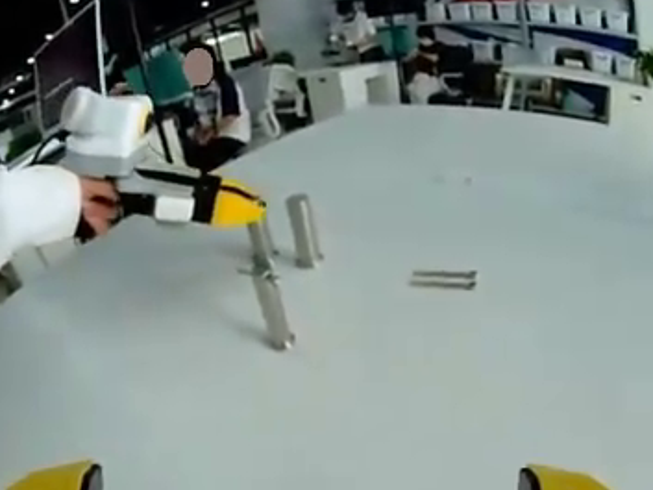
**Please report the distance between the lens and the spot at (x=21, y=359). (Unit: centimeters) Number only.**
29.5

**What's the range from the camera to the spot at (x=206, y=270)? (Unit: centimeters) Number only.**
38.5

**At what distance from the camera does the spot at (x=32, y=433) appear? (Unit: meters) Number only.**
0.209

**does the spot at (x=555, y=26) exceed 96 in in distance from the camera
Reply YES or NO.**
YES

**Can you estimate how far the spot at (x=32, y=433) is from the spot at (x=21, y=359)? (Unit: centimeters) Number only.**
12.5

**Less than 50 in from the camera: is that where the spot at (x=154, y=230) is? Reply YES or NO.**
YES

